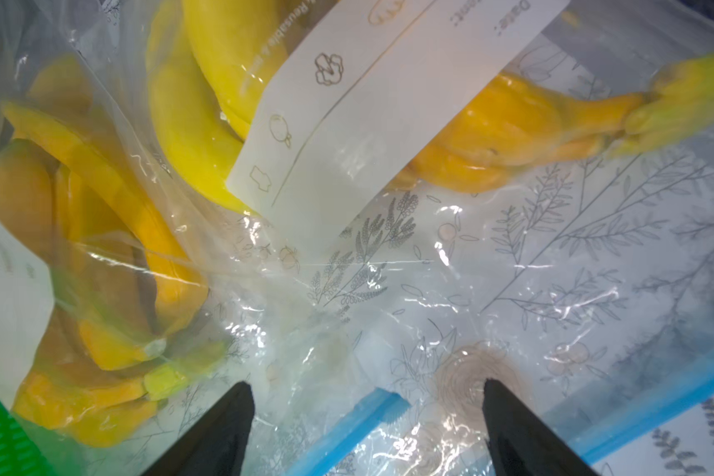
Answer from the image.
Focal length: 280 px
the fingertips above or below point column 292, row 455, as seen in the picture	above
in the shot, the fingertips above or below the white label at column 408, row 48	below
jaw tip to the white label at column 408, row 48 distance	11.4 centimeters
